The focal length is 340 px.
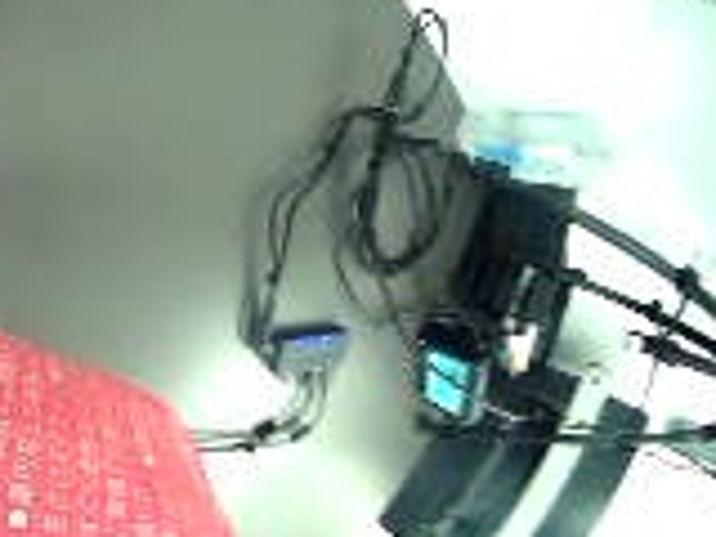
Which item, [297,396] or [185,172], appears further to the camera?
[297,396]

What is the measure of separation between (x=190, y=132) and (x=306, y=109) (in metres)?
0.103

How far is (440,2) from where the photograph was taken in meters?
0.326

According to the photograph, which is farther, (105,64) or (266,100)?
(266,100)

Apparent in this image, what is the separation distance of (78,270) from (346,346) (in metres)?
0.288

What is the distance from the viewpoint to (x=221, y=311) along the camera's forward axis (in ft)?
0.820

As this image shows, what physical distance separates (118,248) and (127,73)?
0.390 feet

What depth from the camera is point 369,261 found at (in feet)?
1.230

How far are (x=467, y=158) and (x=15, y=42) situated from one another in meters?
0.500

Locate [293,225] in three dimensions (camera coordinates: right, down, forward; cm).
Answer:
(-5.4, -3.7, 28.9)

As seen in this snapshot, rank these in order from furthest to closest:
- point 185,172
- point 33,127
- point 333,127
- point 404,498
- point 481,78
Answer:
point 404,498
point 481,78
point 333,127
point 185,172
point 33,127

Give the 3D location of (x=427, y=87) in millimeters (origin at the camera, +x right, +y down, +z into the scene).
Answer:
(94, -212, 389)

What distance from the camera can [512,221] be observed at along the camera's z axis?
1.731 ft

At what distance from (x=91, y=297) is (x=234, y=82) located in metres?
0.187

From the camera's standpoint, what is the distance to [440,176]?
1.472ft

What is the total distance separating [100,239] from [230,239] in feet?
0.318

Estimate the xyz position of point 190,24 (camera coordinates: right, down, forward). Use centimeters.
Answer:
(-10.1, -17.5, 18.3)

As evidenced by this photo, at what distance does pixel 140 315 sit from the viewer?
0.660 feet

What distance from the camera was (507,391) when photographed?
86.5 cm

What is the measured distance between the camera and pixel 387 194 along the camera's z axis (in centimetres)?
37.7

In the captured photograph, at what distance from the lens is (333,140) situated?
0.278 m

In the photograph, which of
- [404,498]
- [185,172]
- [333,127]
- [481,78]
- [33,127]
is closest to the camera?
[33,127]
